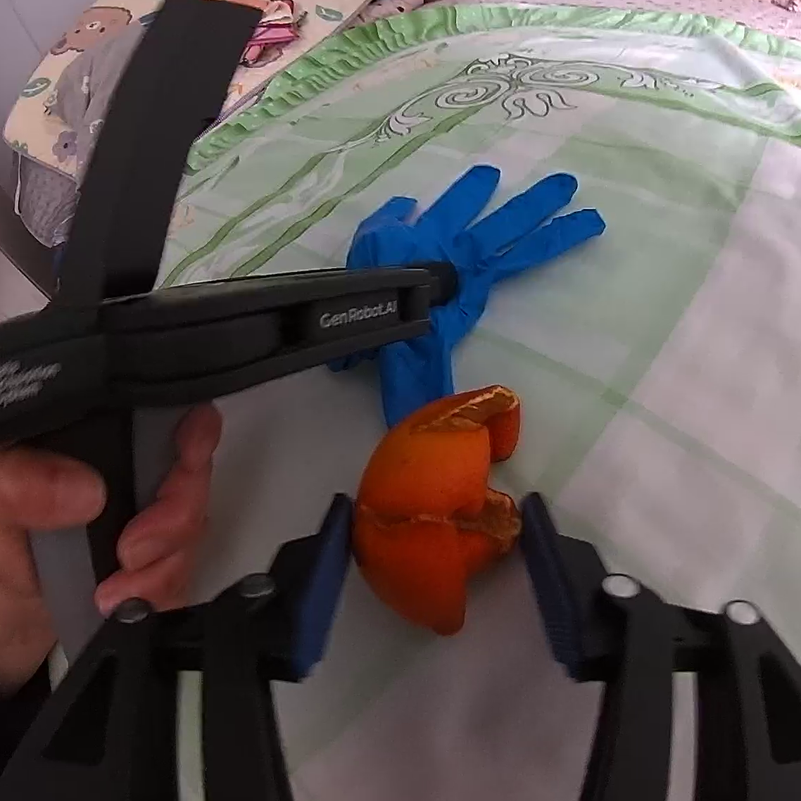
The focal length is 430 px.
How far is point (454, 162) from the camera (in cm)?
25.7
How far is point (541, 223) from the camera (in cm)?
19.4
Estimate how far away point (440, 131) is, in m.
0.293
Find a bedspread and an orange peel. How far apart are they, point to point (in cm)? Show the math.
Bedspread: at (716, 357), depth ≈ 13.1 cm
Orange peel: at (442, 499), depth ≈ 9.9 cm
Gap across the image ≈ 10.6 cm
Depth gap = 13.1 - 9.9 = 3.2 cm
Straight-line distance = sqrt(gap across the image^2 + depth gap^2) = sqrt(10.6^2 + 3.2^2) = 11.1 cm
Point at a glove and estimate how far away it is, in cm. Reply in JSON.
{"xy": [476, 246], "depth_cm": 18.0}
